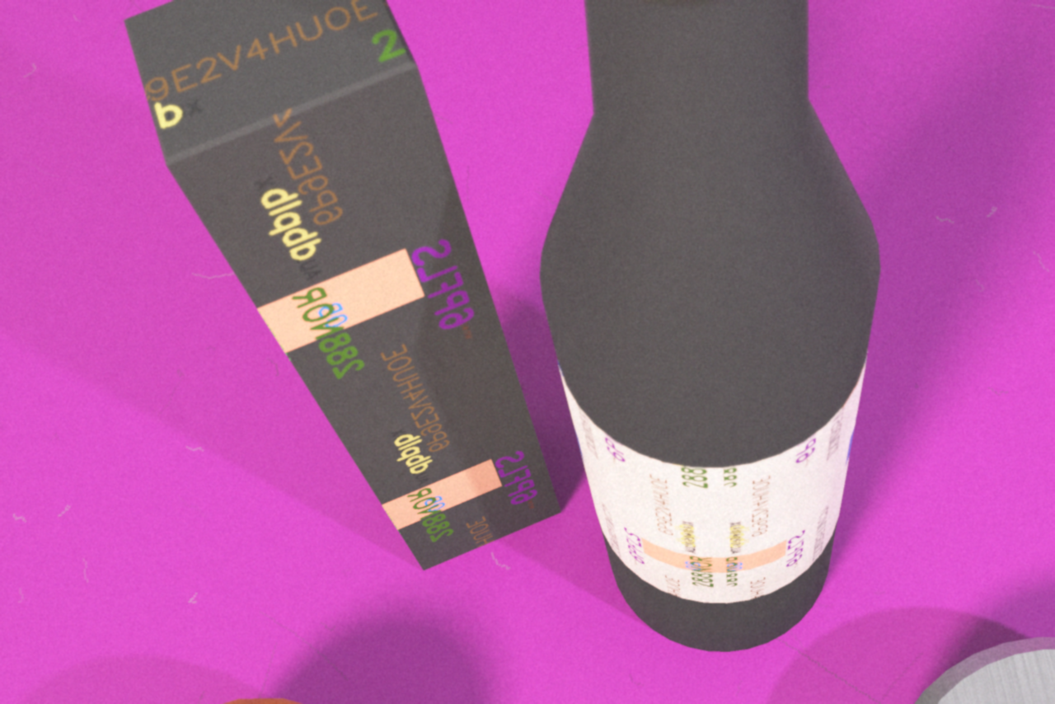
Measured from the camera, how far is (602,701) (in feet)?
1.048

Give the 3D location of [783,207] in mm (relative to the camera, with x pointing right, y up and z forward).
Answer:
(38, 21, 181)

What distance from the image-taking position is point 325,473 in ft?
1.198

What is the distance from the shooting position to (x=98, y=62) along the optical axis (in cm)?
46.9

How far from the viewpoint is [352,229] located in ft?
0.714

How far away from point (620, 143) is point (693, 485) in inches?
3.14

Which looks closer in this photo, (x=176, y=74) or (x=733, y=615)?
(x=176, y=74)

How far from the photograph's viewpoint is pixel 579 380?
8.64 inches

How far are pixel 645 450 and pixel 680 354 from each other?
3.2 cm

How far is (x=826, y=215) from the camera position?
0.621ft

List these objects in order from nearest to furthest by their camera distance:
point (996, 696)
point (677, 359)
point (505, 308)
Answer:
point (677, 359)
point (996, 696)
point (505, 308)

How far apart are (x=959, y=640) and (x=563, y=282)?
17.2 cm

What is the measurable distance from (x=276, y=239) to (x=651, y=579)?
0.420ft

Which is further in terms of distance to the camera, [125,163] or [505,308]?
[125,163]

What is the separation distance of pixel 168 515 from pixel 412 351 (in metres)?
0.147

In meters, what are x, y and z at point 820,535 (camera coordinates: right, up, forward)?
(0.066, -0.041, 0.277)

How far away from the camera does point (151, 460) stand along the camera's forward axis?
14.83 inches

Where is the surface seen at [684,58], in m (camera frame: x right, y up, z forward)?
(0.020, 0.037, 0.154)

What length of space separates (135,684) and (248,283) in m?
0.171

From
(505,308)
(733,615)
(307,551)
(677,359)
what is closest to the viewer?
(677,359)

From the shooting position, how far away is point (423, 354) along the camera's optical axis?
258 mm

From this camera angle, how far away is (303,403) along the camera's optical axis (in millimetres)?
379
